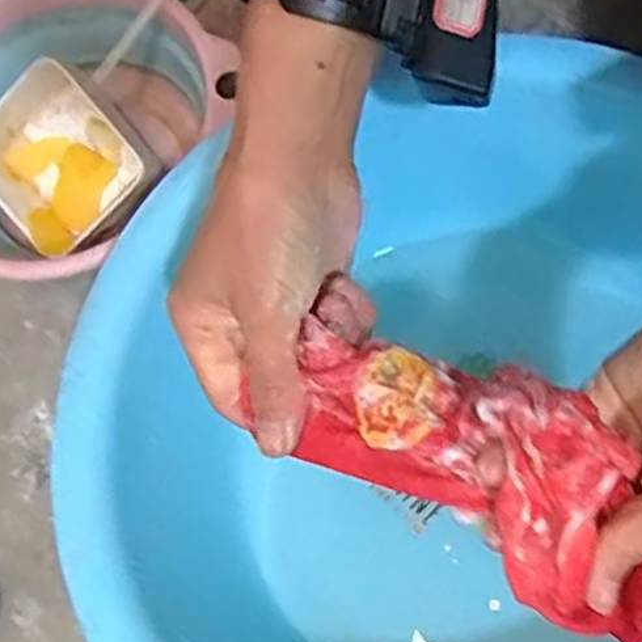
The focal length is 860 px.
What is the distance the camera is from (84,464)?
385 mm

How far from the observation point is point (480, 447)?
31.7 centimetres

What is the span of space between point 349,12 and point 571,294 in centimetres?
24.9

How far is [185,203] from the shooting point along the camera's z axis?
417 mm

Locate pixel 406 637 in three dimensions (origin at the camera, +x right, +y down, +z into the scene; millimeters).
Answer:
(46, 168, 439)

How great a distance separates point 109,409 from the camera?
39.6 centimetres

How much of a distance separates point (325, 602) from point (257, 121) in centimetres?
26.1

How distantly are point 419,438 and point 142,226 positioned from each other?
0.176m

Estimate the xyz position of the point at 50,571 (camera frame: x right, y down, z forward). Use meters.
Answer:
(-0.149, 0.142, 0.495)

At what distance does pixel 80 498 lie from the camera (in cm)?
37.8

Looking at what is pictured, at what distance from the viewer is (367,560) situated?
46.1cm

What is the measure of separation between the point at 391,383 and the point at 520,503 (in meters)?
0.065

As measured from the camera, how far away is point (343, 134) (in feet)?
1.067

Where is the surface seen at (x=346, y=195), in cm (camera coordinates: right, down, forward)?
(1.1, -4.7, 33.2)

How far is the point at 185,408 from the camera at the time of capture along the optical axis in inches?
17.27

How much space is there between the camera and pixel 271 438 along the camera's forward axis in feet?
1.064
